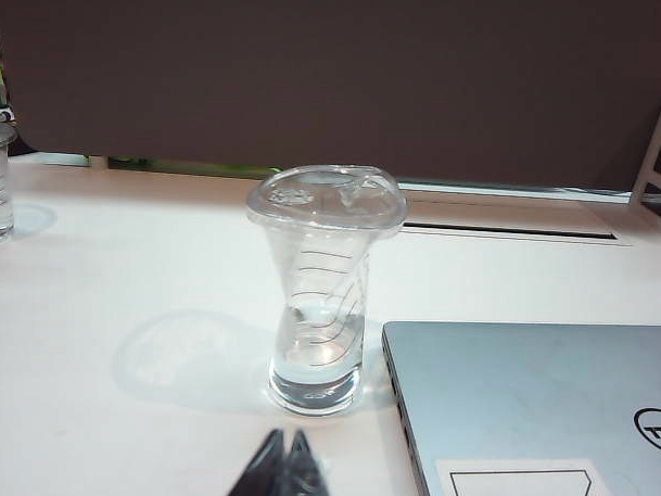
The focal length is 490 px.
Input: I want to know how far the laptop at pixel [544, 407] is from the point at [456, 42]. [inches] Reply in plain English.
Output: Straight-line distance, the laptop at pixel [544, 407] to the point at [456, 42]: 18.8in.
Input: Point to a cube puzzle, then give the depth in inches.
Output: I don't see any cube puzzle in this image.
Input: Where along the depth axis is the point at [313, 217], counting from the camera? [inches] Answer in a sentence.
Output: The estimated depth of the point at [313, 217] from the camera is 10.2in.
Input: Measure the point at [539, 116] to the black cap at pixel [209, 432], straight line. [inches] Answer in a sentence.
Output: I'd need a view that shows the black cap, and this one doesn't.
